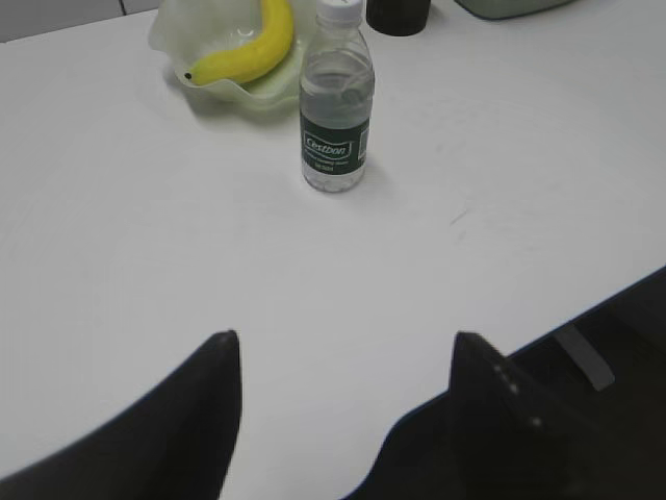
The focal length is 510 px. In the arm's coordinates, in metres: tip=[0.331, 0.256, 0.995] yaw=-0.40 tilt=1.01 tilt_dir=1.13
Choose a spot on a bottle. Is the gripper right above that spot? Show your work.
Bottle: at (336, 73)
Spot straight below the gripper: below the picture
Gap right in the picture ≈ 0.004 m
Gap up in the picture ≈ 0.280 m
Picture right, in the arm's axes = (cos(yaw), sin(yaw)) = (cos(-0.40), sin(-0.40)) = (0.921, -0.389)
Picture up, in the arm's axes = (-sin(yaw), cos(yaw)) = (0.389, 0.921)
Move = gap right × picture right + gap up × picture up = 0.004 × (0.921, -0.389) + 0.280 × (0.389, 0.921) = (0.113, 0.256) m
New position = tip + move = (0.331, 0.256) + (0.113, 0.256) = (0.444, 0.512) m
Length of the move = √(0.113² + 0.256²) = 0.280 m
Lined up (within 0.02 m)? 0.280 ≥ 0.02, so no
